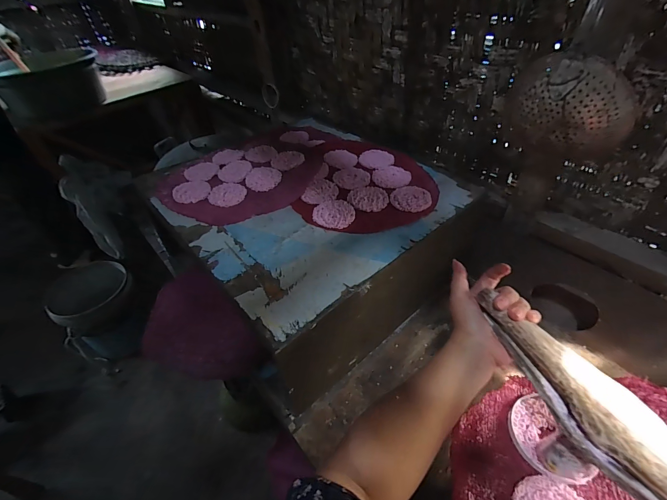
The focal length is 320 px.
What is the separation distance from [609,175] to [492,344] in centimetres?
56.6

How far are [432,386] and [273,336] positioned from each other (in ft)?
0.691

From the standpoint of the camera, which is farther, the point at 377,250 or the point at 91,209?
the point at 91,209

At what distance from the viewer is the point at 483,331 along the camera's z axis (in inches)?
14.10

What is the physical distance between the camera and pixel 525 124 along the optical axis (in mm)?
552

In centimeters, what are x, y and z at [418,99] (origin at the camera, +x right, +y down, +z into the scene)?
(23.4, -41.3, 88.7)

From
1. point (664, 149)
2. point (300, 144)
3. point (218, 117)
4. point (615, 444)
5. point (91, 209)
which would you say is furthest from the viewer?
point (218, 117)

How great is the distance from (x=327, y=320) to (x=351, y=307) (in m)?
0.051

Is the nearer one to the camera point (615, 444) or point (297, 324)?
point (615, 444)

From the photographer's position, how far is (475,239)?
687mm

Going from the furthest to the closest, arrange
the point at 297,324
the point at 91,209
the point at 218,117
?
the point at 218,117 → the point at 91,209 → the point at 297,324

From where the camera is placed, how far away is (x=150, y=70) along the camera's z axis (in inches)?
64.65

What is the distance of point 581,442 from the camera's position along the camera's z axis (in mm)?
277

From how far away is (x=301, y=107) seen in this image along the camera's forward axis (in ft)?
4.226

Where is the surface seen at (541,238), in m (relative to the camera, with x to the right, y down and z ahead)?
(0.444, -0.025, 0.690)

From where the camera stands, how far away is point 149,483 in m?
1.149

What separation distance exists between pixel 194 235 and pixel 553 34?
76.4cm

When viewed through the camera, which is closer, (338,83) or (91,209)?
(338,83)

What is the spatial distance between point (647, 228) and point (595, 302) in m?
0.200

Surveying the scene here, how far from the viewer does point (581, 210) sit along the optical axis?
2.407 ft

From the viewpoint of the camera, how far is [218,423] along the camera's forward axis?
1288mm

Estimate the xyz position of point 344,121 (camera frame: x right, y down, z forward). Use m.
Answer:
(0.040, -0.462, 1.164)

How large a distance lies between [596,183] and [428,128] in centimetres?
42.0
